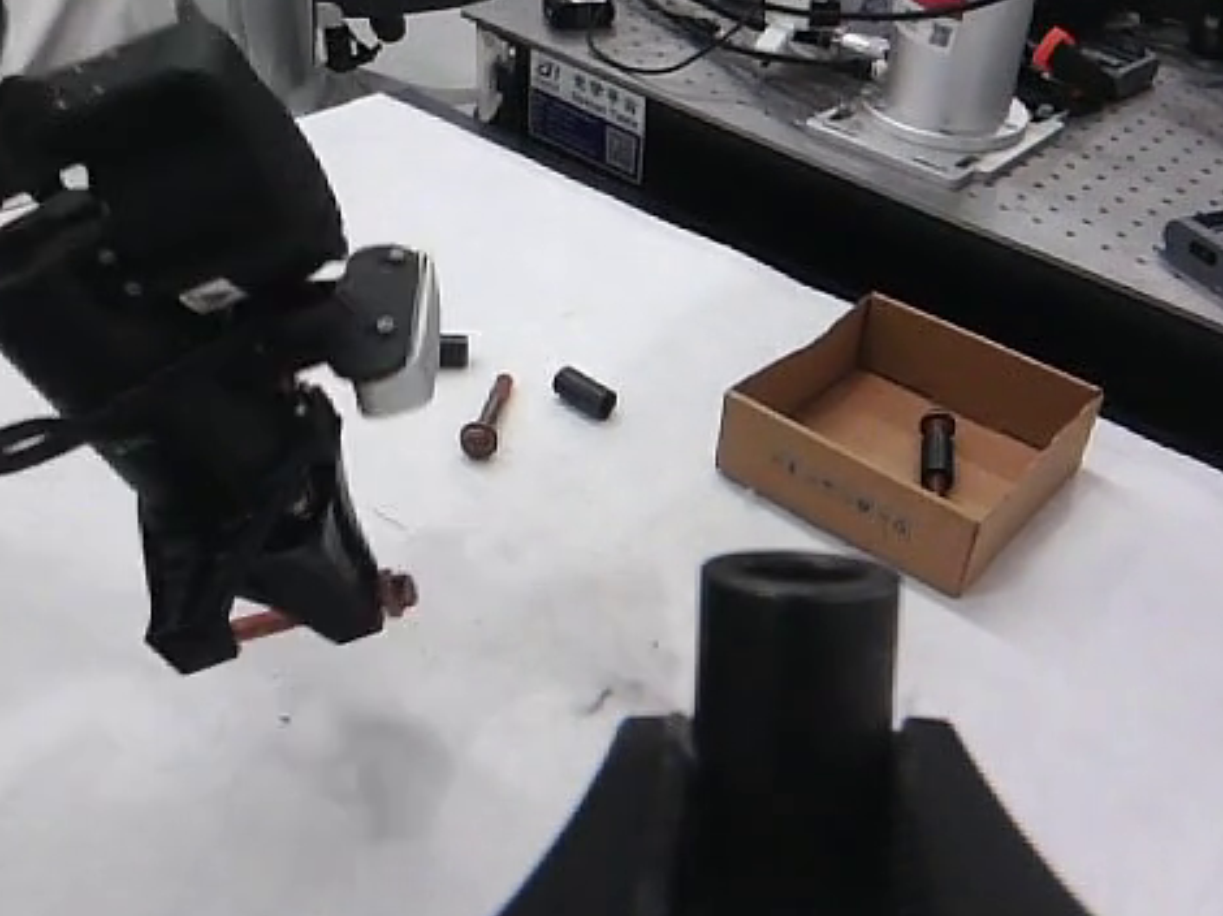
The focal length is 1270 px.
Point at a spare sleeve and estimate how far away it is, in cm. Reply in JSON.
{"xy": [584, 391], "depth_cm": 69.3}
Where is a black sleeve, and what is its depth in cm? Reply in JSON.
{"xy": [797, 654], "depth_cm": 10.8}
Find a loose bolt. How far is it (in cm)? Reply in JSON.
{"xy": [482, 428], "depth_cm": 65.5}
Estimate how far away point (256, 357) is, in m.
0.401
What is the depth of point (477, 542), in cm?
60.9
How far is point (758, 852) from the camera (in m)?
0.109
